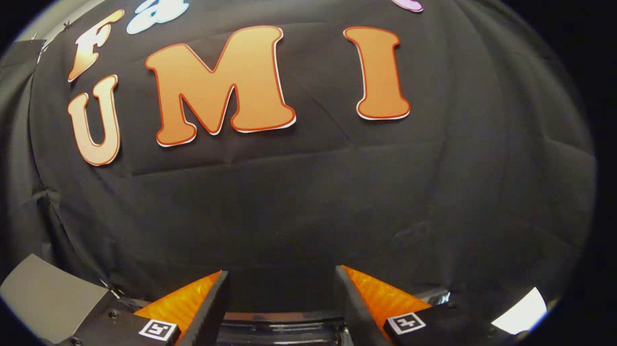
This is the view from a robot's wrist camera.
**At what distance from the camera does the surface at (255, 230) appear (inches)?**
approximately 23.5 inches

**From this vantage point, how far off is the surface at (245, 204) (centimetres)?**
approximately 57.3 centimetres

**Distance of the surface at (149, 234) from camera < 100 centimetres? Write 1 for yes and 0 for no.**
1

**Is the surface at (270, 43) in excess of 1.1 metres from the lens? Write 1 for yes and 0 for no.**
0

